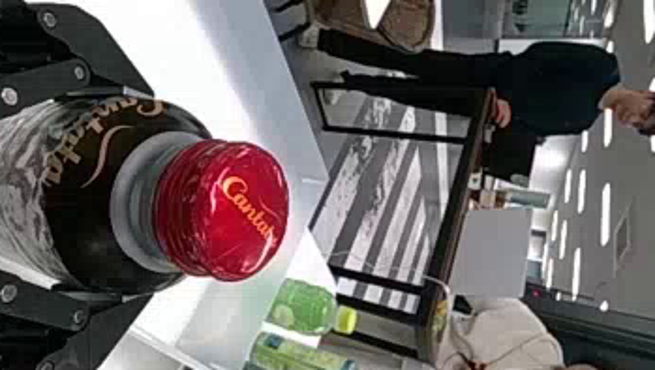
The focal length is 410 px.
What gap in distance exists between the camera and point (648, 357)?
62.04 inches

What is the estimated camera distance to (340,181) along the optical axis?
2.985 m

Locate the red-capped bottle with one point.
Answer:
(222,211)

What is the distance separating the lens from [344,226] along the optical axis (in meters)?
3.161

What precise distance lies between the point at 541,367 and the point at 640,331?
1.624 ft

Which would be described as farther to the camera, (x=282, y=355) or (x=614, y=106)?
(x=614, y=106)

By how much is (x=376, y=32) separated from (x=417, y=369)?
1.189 metres

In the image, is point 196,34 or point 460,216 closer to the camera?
point 196,34

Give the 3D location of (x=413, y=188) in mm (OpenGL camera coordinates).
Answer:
(1049, -48, -4961)

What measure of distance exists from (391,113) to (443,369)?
2.570 m

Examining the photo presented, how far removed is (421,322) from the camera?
122.3cm

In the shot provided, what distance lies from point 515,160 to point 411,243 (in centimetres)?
354.2

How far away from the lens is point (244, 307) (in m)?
0.436

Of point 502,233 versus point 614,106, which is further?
point 614,106

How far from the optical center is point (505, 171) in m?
1.866

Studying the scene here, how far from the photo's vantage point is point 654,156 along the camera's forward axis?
537.1 cm

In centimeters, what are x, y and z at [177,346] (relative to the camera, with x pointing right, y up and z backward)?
(-16.2, -17.4, -43.0)

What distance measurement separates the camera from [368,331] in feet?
5.171
